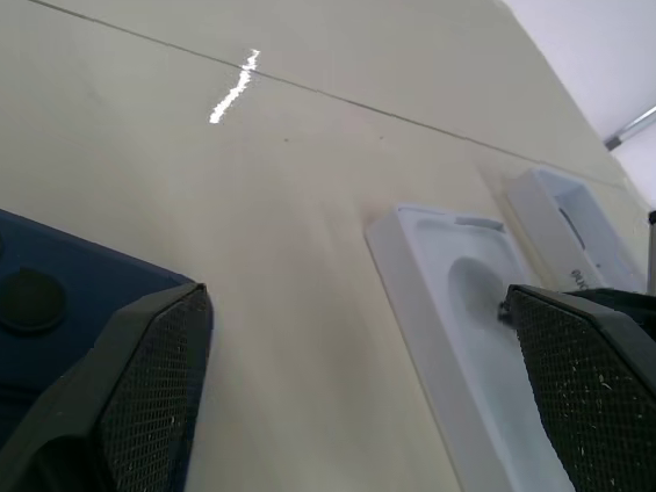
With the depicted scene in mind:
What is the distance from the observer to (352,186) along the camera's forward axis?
22.8cm

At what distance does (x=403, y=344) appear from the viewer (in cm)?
19.3

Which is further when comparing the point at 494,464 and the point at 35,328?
the point at 494,464

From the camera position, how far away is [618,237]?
0.358 meters

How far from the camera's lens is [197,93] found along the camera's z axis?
0.198 meters

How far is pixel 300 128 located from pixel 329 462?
15.4 centimetres

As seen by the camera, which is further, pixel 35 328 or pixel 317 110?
pixel 317 110

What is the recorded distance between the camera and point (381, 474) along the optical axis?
0.153 meters

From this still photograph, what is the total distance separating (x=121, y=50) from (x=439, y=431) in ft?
0.653

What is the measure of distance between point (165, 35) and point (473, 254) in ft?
0.599

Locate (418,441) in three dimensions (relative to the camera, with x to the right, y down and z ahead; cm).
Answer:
(3.4, 7.4, 17.0)

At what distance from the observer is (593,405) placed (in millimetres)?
71

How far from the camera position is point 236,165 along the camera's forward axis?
0.616 feet

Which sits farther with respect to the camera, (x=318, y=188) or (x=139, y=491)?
(x=318, y=188)

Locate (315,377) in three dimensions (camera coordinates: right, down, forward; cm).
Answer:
(-0.4, 4.6, 15.8)

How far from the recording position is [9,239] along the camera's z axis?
102mm

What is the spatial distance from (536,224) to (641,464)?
11.14 inches

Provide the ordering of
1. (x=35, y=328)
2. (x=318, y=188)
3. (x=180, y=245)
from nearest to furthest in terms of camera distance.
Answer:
(x=35, y=328), (x=180, y=245), (x=318, y=188)

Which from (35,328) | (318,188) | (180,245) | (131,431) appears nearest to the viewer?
(131,431)

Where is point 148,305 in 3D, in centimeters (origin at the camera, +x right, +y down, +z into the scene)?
(-3.1, 1.0, 7.9)

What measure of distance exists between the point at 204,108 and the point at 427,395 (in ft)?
0.498

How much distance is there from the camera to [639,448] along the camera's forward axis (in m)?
0.061

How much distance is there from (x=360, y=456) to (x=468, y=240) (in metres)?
0.133
